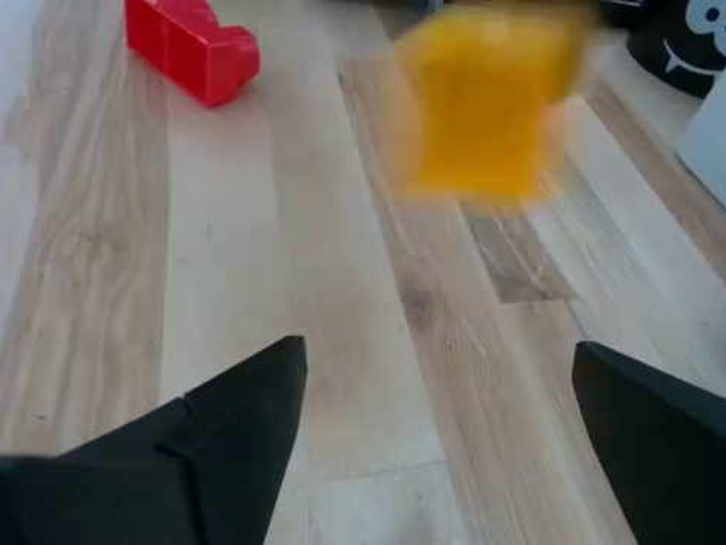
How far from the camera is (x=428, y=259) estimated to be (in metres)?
0.214

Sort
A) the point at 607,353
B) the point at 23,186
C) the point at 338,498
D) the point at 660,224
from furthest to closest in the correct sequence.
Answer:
the point at 660,224 > the point at 23,186 > the point at 338,498 > the point at 607,353

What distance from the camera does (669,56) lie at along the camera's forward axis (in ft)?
1.212

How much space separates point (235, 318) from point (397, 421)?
67 millimetres

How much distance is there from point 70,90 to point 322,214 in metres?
0.135

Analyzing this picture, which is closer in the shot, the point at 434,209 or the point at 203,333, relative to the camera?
the point at 203,333

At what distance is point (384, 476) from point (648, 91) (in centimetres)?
36.1

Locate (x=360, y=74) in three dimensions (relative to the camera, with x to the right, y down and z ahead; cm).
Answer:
(-0.1, -11.8, 29.8)

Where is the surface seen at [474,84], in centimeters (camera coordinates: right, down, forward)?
(2.1, -3.5, 9.1)

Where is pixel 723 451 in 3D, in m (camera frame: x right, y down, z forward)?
(0.048, 0.024, 0.062)

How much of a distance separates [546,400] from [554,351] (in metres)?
0.023

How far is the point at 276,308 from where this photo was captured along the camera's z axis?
185 millimetres

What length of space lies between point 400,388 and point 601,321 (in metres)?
0.100

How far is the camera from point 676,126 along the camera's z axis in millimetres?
338

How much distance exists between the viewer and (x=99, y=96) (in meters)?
0.242

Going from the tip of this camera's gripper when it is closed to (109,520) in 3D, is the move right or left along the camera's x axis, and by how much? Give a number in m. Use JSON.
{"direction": "left", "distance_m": 0.041}

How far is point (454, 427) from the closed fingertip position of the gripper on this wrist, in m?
0.070

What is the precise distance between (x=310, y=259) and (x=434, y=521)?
0.349 feet

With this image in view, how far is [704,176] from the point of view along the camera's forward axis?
29.3 centimetres

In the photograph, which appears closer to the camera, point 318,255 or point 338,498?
point 338,498

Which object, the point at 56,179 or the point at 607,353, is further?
the point at 56,179

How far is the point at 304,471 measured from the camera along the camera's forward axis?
151 millimetres

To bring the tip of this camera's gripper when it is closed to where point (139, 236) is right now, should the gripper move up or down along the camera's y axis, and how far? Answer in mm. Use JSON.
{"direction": "up", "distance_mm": 33}

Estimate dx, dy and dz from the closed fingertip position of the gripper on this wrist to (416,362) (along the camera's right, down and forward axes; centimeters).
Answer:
(0.2, 1.4, 7.3)

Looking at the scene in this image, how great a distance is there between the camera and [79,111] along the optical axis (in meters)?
0.232

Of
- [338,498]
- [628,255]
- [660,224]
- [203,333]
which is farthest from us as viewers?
[660,224]

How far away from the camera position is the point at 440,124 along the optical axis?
0.096 m
